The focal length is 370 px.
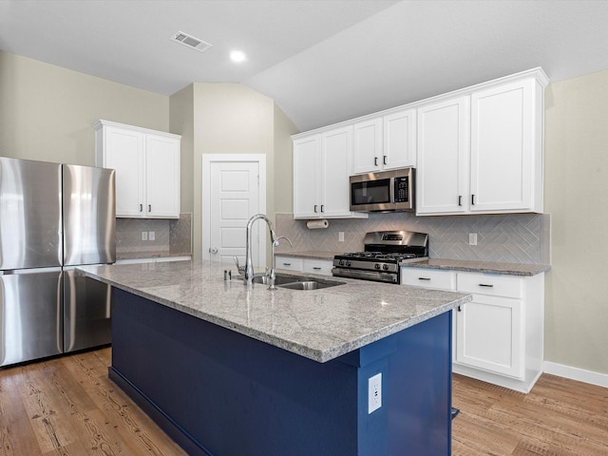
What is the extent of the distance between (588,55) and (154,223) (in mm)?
4712

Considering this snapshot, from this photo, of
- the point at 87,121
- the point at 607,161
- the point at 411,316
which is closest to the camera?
the point at 411,316

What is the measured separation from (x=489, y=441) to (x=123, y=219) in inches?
168

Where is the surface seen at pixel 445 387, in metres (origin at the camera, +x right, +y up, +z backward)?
(0.65, -0.74, -1.72)

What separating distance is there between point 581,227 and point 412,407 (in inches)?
94.8

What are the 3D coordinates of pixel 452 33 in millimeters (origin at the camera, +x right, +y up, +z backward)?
(1202, 1571, -2996)

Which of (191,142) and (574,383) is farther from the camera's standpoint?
(191,142)

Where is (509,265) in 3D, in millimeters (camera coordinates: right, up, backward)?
(1675, -306, -3018)

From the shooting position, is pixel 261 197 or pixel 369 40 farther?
pixel 261 197

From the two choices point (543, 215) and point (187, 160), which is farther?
point (187, 160)

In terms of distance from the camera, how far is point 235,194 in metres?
4.58

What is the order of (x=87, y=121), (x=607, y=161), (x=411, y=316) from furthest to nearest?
(x=87, y=121) → (x=607, y=161) → (x=411, y=316)

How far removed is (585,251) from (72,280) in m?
4.47

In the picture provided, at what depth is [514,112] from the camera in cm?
288

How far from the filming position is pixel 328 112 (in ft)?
14.8

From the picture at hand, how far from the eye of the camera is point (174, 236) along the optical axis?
4.82 metres

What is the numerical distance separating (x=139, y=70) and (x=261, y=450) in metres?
4.13

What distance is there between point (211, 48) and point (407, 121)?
2.06m

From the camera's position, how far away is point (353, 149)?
405 centimetres

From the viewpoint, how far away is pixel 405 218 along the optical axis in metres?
3.98

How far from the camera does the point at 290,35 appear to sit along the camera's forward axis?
3.41 m

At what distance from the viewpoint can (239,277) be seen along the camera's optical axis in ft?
7.38

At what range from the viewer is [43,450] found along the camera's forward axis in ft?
6.58
